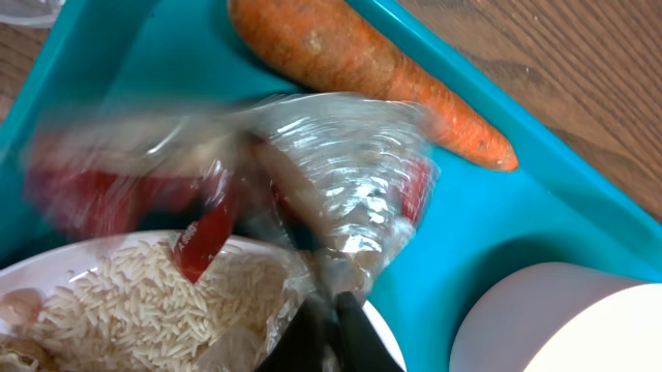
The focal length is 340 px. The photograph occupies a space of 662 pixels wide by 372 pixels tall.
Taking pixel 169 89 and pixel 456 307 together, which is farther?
pixel 456 307

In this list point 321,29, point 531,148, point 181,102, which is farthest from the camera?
point 531,148

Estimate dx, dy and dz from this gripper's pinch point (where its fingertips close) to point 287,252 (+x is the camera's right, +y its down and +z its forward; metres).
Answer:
(-0.015, -0.011, 0.021)

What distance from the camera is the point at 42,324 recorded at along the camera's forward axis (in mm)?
113

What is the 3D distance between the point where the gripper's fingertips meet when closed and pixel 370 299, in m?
0.064

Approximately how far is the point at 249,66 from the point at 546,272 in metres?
0.155

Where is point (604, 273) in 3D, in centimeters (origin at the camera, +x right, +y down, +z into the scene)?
(11.5, 3.6, 14.1)

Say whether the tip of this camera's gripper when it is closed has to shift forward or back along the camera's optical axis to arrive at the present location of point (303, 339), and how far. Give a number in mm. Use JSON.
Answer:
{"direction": "back", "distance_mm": 30}

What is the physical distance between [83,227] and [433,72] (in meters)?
0.131

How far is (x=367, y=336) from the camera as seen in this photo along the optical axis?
66 millimetres

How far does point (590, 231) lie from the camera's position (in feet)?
0.588

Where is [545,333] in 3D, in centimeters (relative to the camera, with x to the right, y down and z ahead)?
(7.7, 5.3, 12.1)

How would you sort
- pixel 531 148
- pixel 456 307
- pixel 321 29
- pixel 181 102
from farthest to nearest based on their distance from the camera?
pixel 456 307, pixel 531 148, pixel 181 102, pixel 321 29

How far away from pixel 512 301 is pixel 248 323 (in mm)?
111

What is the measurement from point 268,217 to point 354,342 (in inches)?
2.31

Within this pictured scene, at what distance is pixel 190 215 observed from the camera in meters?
0.122

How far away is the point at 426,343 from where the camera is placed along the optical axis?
16.8 centimetres

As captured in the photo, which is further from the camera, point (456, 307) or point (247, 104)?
point (456, 307)

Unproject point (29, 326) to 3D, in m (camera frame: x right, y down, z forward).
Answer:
(-0.102, 0.047, 0.112)

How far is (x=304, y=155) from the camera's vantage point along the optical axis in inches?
4.01

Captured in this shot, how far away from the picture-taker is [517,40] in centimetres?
14.5

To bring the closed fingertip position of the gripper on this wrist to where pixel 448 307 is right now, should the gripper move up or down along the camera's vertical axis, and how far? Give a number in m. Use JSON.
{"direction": "down", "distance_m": 0.026}

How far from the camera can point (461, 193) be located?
6.05 inches

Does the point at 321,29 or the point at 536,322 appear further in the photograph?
the point at 536,322

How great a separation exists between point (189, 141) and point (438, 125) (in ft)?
0.279

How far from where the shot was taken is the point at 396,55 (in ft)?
0.354

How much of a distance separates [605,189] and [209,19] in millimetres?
185
